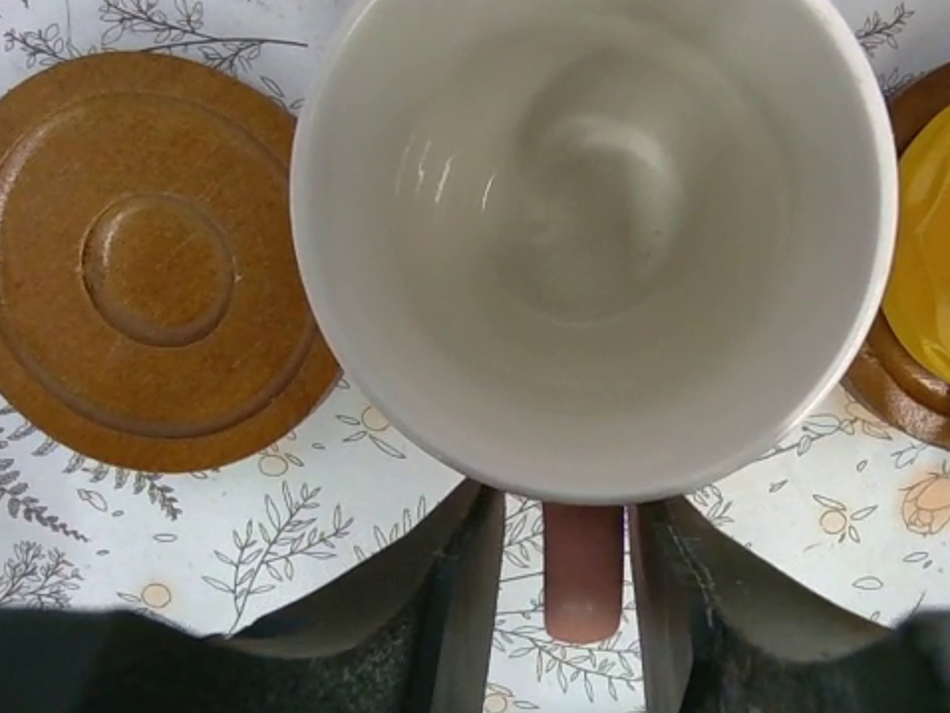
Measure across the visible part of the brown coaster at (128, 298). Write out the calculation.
True span ≈ 10.7 cm
Opposite edges: (92, 56), (165, 468)
Span in pixels = √((165 − 92)² + (468 − 56)²) = 418 px
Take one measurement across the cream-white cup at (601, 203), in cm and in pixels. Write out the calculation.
True span ≈ 8.1 cm
Opposite edges: (293, 203), (895, 203)
Span in pixels = 895 − 293 = 602 px
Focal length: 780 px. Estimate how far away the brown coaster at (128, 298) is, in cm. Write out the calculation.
Depth = focal length × true span ÷ span in pixels = 780 × 10.7 ÷ 418 = 20.0 cm
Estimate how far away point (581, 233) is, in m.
0.152
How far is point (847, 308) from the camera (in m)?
0.110
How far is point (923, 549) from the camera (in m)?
0.233
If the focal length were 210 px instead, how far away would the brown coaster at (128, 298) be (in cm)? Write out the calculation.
Depth = focal length × true span ÷ span in pixels = 210 × 10.7 ÷ 418 = 5.4 cm
